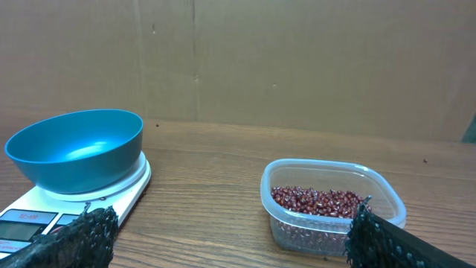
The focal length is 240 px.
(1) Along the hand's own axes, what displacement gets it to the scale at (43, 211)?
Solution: 25.0 centimetres left, 15.0 centimetres down, 16.6 centimetres forward
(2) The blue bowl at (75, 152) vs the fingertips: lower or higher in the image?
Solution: higher
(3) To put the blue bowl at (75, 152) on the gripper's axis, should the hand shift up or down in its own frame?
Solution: down
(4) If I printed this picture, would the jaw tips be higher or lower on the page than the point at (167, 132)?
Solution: lower
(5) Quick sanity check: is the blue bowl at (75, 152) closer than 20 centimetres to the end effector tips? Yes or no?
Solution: no
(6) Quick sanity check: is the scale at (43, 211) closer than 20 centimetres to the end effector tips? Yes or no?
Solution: no
